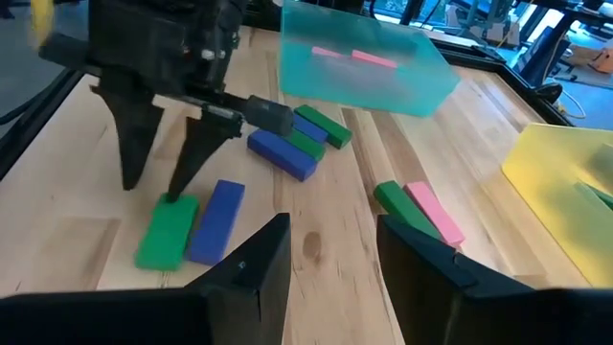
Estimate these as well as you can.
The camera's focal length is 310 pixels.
Looking through the camera, the green tray at (364, 71) is about 40 cm away.
The extra depth of the surface at (551, 63) over the green block at (169, 230) is 279 cm.
Between the surface at (364, 327) and the surface at (568, 274), the more distant from the lens is the surface at (568, 274).
